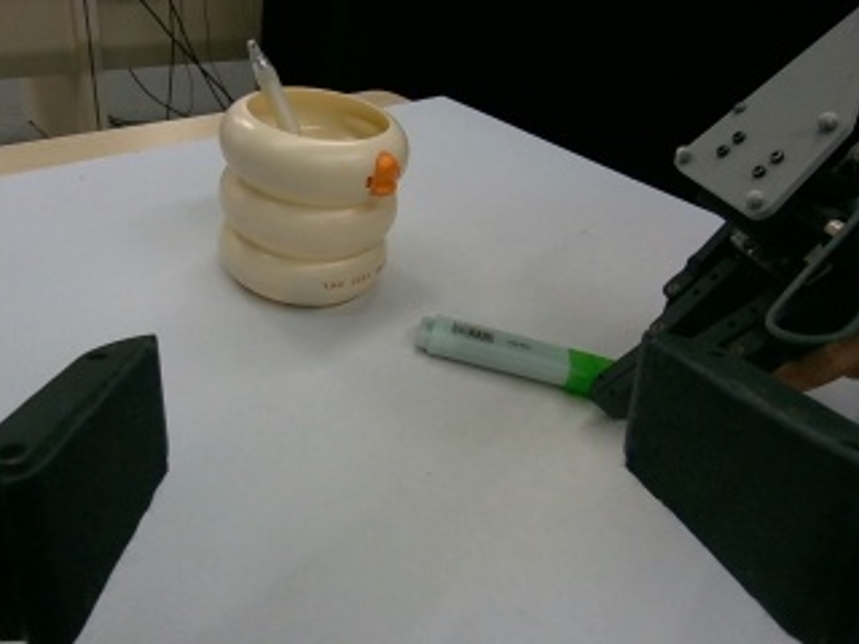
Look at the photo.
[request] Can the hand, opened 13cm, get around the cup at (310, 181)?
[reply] Yes
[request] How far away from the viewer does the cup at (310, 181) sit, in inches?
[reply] Roughly 11.2in
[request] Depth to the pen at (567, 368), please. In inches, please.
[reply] Roughly 12.1in
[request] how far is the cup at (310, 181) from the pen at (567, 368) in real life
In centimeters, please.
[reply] Roughly 16.6cm
